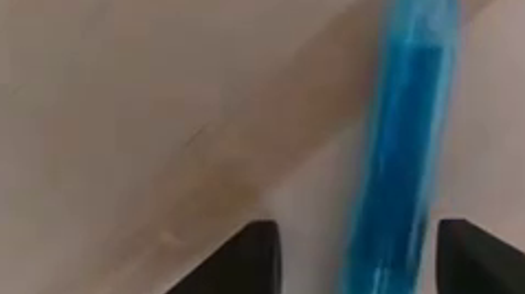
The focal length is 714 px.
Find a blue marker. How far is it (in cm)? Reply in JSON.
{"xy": [383, 227], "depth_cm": 10.2}
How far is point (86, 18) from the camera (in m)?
0.089
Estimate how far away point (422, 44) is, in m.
0.095
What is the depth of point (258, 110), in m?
0.098
